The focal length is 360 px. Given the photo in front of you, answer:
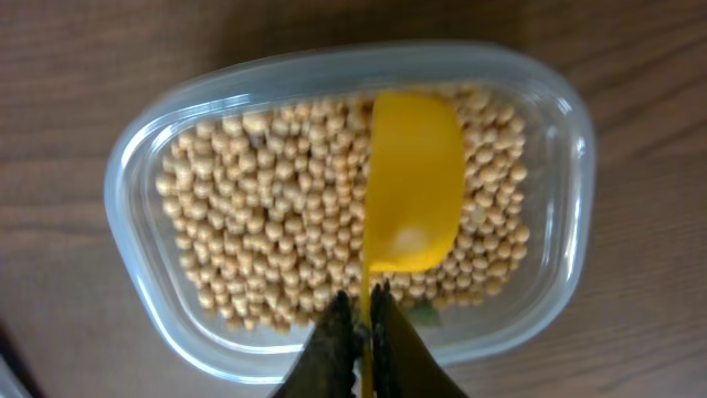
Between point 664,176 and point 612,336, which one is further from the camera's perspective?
point 612,336

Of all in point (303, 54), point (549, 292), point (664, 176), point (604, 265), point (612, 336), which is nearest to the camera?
point (549, 292)

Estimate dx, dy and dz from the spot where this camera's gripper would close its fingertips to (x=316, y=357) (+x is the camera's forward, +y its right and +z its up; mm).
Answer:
(-27, -6, 4)

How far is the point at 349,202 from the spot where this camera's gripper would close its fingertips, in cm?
5.5

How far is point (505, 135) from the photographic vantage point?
0.431ft

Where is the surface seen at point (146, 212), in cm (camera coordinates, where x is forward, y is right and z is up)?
(12.6, -7.2, -0.6)

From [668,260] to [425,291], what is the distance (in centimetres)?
17.7

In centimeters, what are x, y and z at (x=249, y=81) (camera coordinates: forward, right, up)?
(11.0, -3.1, 3.6)

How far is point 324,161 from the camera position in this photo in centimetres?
13.3

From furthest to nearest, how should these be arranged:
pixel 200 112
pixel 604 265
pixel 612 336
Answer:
pixel 612 336, pixel 604 265, pixel 200 112

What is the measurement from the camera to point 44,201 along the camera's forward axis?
0.629ft

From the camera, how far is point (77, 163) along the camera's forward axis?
0.18 metres

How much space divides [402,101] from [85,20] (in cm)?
14.9

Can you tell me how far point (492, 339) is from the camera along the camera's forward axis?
5.72 inches

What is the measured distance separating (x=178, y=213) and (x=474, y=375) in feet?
0.75

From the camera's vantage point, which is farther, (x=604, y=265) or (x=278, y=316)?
(x=604, y=265)

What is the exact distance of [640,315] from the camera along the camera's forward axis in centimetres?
23.7

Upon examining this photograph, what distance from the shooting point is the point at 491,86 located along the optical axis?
11.3 cm

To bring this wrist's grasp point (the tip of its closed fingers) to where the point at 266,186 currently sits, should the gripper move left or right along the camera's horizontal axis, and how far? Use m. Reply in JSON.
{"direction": "left", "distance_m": 0.031}

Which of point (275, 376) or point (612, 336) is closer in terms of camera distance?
point (275, 376)

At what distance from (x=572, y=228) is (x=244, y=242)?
0.12 metres

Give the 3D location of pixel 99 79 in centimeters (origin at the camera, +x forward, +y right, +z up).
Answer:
(16.9, -11.9, 5.6)

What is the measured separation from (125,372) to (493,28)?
304mm

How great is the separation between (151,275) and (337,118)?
8.7 centimetres

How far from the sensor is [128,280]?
0.21m

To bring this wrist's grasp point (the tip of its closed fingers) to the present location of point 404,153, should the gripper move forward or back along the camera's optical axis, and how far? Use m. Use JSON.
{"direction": "forward", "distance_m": 0.024}

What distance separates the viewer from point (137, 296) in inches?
8.57
